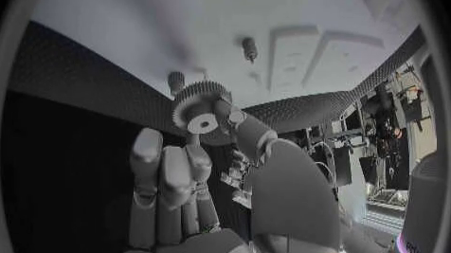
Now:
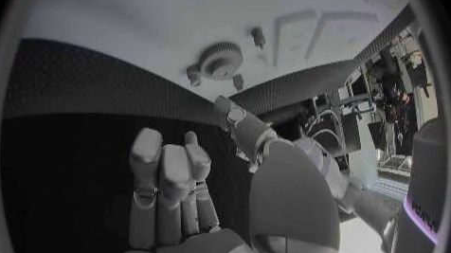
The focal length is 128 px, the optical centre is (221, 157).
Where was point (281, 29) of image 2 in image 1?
[277, 44]
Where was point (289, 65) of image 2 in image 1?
[284, 89]
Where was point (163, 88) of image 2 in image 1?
[145, 94]
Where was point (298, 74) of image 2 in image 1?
[294, 101]
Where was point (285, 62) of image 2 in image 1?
[280, 84]
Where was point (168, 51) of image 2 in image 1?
[148, 52]
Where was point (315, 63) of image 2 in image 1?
[312, 91]
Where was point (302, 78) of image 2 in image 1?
[297, 106]
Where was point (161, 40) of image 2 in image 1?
[140, 37]
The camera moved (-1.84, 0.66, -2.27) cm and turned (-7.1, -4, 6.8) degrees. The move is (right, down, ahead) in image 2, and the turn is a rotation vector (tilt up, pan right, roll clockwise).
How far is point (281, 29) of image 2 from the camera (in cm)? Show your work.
In image 1: (277, 44)
Lens distortion: too large to triangulate
Depth by eye: about 11.3 cm
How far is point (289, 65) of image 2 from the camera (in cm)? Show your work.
In image 1: (284, 89)
Lens distortion: too large to triangulate
Depth by eye: about 20.7 cm
